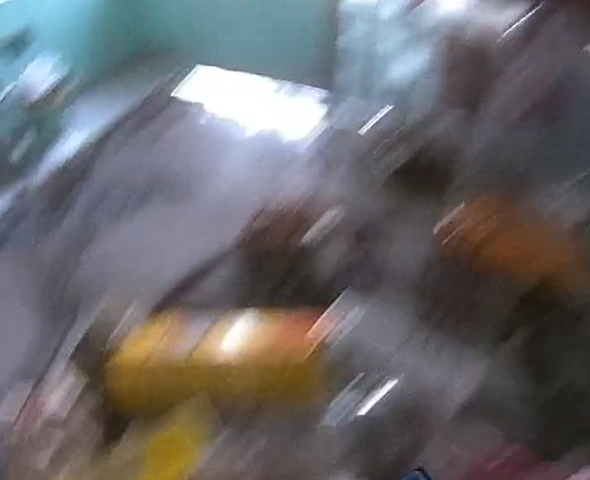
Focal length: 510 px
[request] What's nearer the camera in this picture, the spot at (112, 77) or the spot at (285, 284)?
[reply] spot at (285, 284)
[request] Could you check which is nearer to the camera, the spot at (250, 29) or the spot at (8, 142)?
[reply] spot at (8, 142)
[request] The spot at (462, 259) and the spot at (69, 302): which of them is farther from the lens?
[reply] spot at (462, 259)
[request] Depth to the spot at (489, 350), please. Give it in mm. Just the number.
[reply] 402
